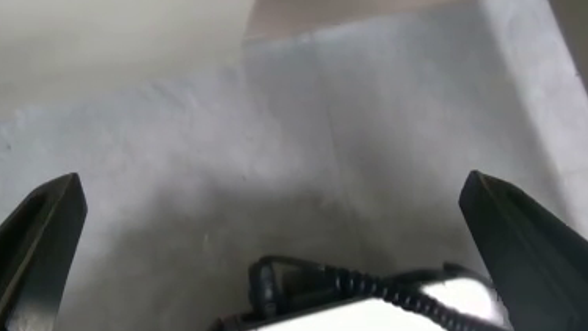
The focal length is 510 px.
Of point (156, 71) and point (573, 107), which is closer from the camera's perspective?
point (156, 71)

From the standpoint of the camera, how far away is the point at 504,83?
747 millimetres

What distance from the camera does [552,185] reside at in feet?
2.466

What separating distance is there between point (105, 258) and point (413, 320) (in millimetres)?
381

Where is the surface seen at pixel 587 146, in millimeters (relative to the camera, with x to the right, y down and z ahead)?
(408, -24, 767)

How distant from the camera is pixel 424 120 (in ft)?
2.360

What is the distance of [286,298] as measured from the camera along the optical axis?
461 millimetres

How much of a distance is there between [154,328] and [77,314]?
9.8cm

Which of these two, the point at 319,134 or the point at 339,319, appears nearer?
the point at 339,319

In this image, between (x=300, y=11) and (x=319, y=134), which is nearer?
(x=300, y=11)

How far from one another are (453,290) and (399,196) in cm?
25.6

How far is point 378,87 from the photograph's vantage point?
0.710 metres

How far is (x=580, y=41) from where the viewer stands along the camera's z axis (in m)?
0.622

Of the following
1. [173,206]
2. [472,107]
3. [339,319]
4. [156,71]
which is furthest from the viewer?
[472,107]

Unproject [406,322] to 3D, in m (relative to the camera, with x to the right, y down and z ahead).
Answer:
(0.097, 0.136, 0.446)

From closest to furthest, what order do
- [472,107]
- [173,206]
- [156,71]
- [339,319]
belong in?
[339,319], [156,71], [173,206], [472,107]

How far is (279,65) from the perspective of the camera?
2.238 feet

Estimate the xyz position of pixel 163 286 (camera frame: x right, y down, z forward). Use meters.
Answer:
(-0.167, 0.154, 0.632)

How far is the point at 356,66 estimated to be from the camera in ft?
2.313

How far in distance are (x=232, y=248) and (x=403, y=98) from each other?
0.305 meters

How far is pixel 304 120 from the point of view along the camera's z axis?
0.685 metres

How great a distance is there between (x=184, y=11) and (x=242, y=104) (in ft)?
0.954

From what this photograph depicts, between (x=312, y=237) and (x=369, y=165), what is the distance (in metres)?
0.122
